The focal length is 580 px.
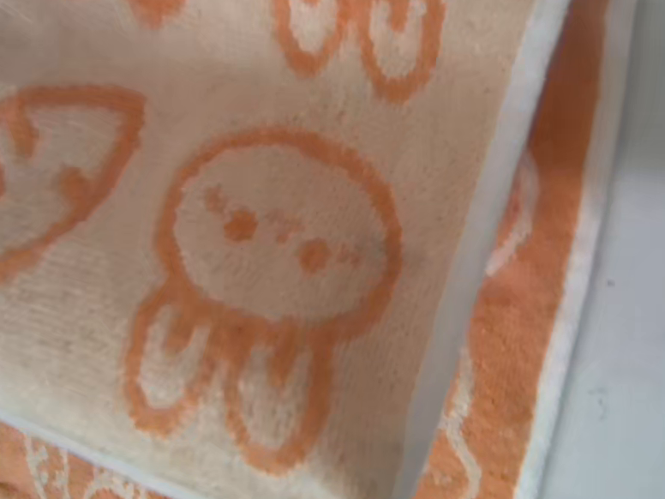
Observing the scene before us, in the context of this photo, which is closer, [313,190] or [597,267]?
[313,190]

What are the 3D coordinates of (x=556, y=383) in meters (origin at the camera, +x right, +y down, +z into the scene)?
(0.060, 0.033, 0.149)

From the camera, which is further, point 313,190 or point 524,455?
point 524,455

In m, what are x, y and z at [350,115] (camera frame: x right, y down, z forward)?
(0.004, -0.025, 0.117)

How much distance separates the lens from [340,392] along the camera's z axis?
0.099m

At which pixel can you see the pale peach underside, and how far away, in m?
(145, 102), 0.131 m

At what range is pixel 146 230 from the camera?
0.396 feet

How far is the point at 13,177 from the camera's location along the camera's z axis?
0.441 feet

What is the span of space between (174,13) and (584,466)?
0.484ft

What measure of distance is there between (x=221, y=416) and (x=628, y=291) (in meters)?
0.098

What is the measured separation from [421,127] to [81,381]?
3.16 inches

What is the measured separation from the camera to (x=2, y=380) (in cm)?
12.3

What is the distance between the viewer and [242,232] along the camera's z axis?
115 mm

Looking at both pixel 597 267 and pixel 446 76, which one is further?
pixel 597 267

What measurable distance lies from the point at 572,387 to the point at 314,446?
0.271 feet

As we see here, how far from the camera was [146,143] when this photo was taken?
0.420 ft

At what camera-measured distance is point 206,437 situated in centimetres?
10.4

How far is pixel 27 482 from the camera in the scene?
0.291m
